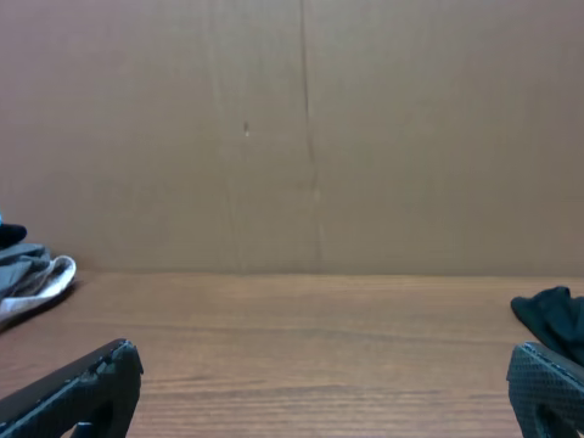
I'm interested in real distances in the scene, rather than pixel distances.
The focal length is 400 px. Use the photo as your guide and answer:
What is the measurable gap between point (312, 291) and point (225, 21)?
16.88 inches

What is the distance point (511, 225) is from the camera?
0.606 metres

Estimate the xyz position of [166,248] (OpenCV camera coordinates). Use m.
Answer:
(-0.227, 0.054, 0.739)

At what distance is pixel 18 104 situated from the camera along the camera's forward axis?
0.689m

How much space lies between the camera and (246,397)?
0.438 metres

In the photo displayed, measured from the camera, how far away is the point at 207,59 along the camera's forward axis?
606mm

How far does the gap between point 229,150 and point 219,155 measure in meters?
0.019

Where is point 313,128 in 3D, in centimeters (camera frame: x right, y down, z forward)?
(3.5, -14.2, 61.6)

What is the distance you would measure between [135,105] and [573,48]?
655 mm

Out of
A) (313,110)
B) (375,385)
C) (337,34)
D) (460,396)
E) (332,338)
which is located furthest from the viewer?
(313,110)

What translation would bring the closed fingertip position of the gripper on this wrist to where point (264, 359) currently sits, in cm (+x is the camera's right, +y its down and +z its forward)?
(-4.0, 14.0, 39.9)

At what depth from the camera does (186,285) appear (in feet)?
2.281

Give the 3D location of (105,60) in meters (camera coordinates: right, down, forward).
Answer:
(-0.288, -0.247, 0.634)

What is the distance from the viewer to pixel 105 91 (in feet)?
2.141

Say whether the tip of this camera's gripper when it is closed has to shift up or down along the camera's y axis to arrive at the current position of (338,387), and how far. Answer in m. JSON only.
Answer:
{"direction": "down", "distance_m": 0.153}

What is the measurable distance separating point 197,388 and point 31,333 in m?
0.307

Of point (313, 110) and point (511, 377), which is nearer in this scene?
point (511, 377)

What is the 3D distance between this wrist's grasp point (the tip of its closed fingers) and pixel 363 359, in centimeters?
41.1

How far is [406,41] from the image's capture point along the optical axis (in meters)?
0.548

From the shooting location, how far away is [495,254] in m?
0.626

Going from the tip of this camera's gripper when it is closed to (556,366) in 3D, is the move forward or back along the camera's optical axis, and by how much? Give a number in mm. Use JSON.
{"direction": "back", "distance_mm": 21}

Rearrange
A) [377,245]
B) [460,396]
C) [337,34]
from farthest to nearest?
1. [377,245]
2. [337,34]
3. [460,396]

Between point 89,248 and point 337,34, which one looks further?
point 89,248

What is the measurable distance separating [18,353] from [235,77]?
489 mm

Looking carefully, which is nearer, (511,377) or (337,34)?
(511,377)

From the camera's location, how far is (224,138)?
0.645 metres

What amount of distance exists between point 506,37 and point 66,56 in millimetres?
662
